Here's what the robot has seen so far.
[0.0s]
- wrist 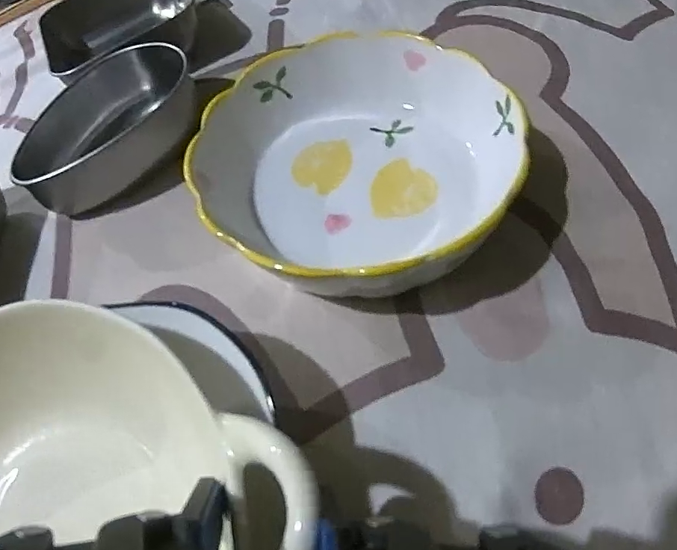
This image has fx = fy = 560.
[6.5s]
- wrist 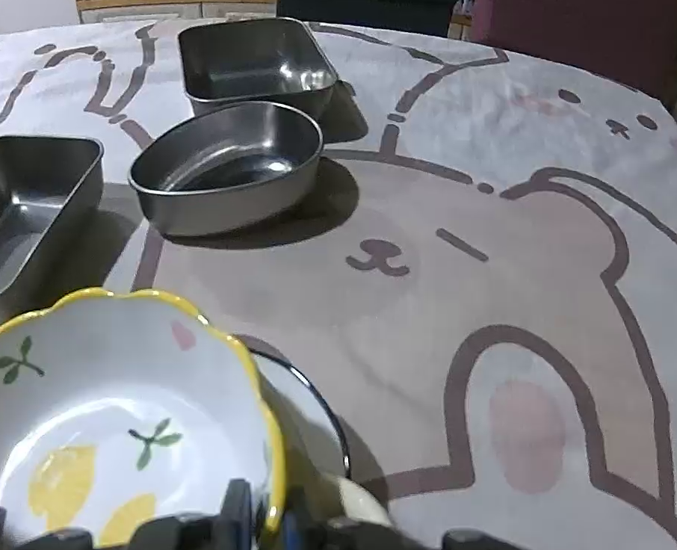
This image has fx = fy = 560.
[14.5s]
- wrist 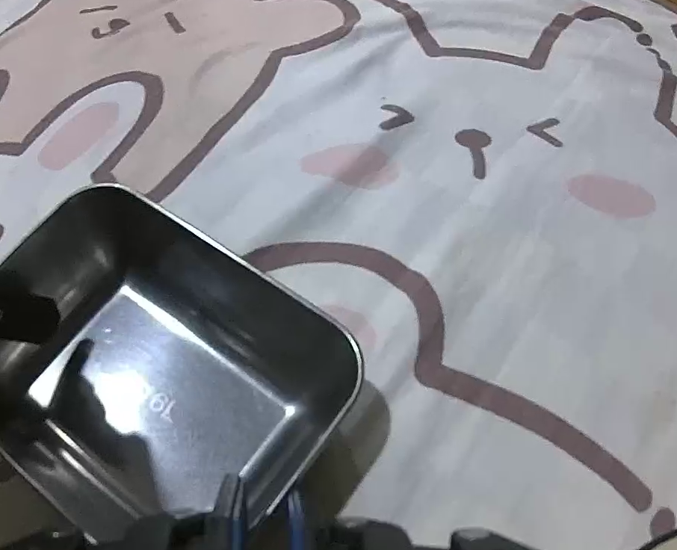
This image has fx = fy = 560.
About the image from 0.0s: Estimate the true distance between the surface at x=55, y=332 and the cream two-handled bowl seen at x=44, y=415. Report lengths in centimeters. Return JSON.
{"result_cm": 3.8}
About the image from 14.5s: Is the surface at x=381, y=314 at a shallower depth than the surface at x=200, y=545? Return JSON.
{"result": false}
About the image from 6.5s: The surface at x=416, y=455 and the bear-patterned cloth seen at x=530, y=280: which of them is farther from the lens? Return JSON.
{"result": "bear-patterned cloth seen at x=530, y=280"}
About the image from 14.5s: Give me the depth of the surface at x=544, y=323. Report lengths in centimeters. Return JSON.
{"result_cm": 23.2}
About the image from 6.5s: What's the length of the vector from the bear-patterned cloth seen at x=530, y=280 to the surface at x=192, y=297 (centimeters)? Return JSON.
{"result_cm": 19.5}
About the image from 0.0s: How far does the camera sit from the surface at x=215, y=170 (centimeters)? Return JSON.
{"result_cm": 24.8}
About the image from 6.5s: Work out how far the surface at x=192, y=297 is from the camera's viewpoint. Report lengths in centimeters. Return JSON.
{"result_cm": 29.1}
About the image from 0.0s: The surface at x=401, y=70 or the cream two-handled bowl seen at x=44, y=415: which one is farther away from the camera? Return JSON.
{"result": "surface at x=401, y=70"}
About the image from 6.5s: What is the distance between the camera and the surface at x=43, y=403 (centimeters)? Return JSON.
{"result_cm": 17.6}
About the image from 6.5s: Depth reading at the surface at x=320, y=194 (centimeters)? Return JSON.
{"result_cm": 35.5}
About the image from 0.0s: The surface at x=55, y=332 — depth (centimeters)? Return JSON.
{"result_cm": 17.6}
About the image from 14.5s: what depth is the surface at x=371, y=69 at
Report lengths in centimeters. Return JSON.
{"result_cm": 32.8}
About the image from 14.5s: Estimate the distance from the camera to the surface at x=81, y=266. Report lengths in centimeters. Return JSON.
{"result_cm": 20.7}
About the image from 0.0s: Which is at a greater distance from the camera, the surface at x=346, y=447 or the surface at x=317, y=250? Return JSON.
{"result": "surface at x=317, y=250"}
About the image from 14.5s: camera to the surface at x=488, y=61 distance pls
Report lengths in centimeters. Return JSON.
{"result_cm": 33.4}
